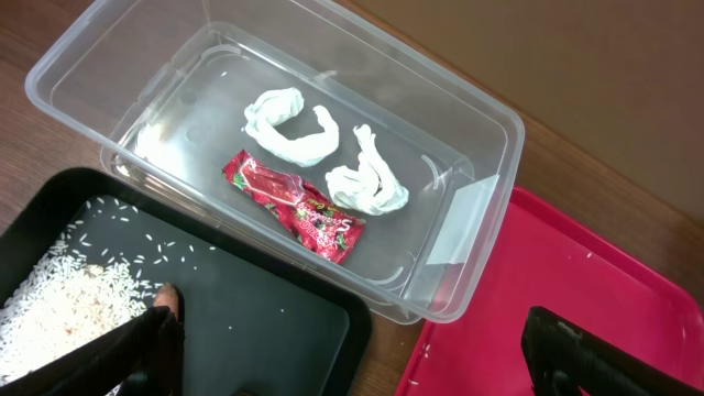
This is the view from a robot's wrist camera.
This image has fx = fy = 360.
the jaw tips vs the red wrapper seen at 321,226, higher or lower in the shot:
lower
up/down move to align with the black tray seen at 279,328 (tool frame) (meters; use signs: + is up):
-0.162
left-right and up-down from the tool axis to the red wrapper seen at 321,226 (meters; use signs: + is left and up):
[0.027, -0.091]
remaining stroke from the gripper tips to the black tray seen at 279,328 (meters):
0.155
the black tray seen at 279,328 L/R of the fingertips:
left
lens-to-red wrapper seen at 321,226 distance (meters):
0.322
